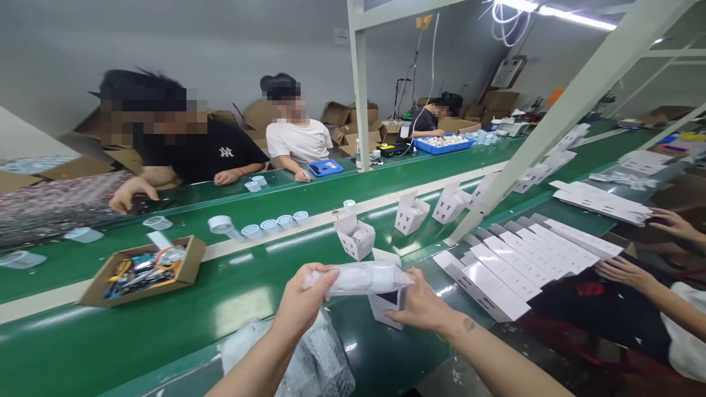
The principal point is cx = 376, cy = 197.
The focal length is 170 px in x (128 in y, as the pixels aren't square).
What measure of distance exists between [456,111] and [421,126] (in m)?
0.342

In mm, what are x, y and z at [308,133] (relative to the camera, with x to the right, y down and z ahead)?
(-443, -556, 1137)

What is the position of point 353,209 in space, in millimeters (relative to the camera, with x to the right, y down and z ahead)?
(-105, 63, 780)

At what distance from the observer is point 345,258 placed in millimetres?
781

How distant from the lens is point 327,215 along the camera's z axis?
770 millimetres

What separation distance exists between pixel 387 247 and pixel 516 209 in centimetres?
67.2

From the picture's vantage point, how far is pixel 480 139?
1567mm

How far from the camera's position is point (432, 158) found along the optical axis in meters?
1.417

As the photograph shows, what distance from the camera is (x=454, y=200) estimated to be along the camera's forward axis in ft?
2.160

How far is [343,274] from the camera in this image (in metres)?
0.314

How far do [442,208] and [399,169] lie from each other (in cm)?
92.2

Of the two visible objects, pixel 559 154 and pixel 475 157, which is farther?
pixel 475 157

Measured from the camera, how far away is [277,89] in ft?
3.033

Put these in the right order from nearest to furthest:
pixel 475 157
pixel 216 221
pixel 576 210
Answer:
pixel 216 221, pixel 576 210, pixel 475 157

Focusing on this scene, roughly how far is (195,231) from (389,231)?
81.8cm

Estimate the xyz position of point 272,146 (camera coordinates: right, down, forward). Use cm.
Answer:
(-66.6, -43.7, 111.7)

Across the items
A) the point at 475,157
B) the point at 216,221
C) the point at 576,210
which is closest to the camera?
the point at 216,221

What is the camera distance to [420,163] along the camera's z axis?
1456 millimetres

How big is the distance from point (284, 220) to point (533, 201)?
3.944 feet

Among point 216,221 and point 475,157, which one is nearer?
point 216,221

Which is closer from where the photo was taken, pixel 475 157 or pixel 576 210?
pixel 576 210

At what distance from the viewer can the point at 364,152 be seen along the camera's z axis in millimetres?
990

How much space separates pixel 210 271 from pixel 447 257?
0.834 meters
